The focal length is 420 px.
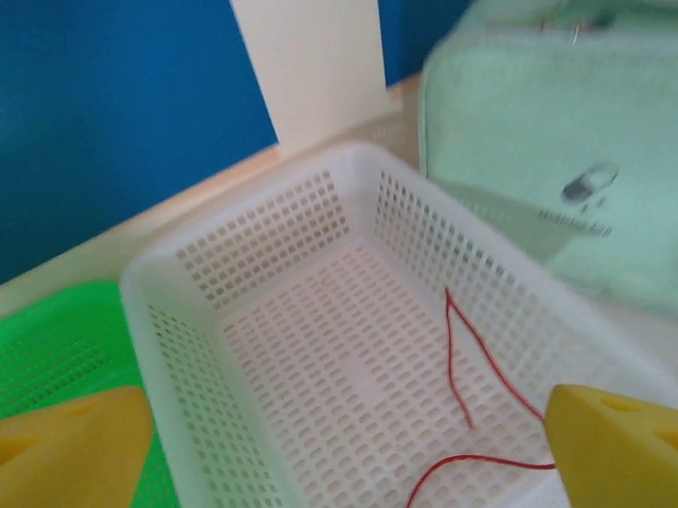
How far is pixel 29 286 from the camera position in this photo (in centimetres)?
35.1

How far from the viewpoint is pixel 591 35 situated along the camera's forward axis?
23.0 cm

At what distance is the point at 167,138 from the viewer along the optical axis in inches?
13.21

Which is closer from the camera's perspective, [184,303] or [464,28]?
[464,28]

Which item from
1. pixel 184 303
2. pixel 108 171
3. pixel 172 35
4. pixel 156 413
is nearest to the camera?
pixel 156 413

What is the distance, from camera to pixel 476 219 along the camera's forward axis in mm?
319

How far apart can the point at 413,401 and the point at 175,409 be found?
183mm

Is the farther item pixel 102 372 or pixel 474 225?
pixel 102 372

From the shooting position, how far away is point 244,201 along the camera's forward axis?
382 millimetres

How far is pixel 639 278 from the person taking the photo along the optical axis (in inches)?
13.07

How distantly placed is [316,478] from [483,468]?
0.124m

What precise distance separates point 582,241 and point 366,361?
0.204m

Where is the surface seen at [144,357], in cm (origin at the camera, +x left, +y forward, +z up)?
(13.9, 29.5, -7.4)

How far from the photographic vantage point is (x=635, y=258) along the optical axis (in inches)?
12.58

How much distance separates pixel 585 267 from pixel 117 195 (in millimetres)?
397

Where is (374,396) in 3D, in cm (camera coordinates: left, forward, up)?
(-2.9, 34.8, -12.0)

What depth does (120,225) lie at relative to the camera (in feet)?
1.185

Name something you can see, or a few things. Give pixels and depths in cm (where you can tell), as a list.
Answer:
- loose red wire (451, 366)
- white basket (213, 242): 38.6 cm
